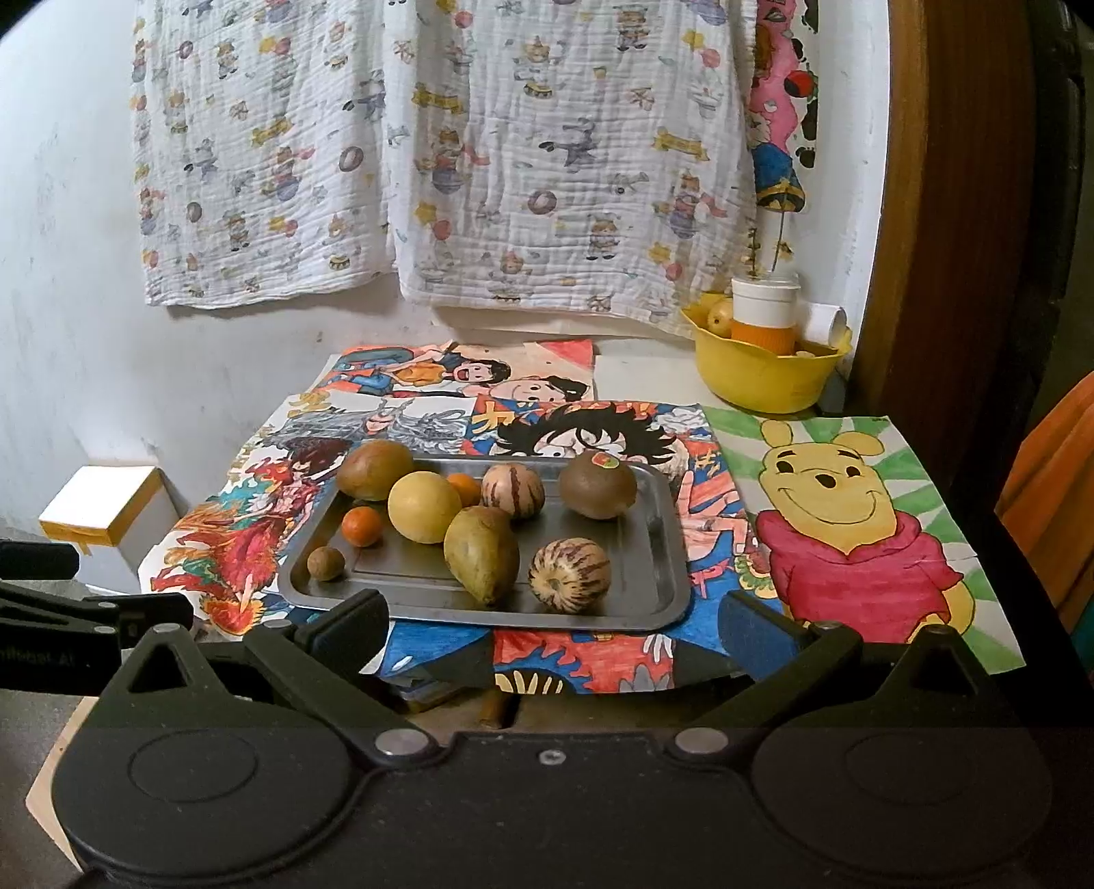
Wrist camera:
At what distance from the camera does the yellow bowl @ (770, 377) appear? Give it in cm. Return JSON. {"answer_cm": 52.2}
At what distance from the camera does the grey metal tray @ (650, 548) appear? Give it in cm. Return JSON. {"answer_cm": 39.8}
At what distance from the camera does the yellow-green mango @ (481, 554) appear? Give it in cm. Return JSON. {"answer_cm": 33.4}
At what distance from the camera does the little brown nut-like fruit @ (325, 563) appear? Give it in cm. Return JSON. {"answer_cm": 35.4}
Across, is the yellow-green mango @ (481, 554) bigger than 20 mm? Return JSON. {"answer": true}
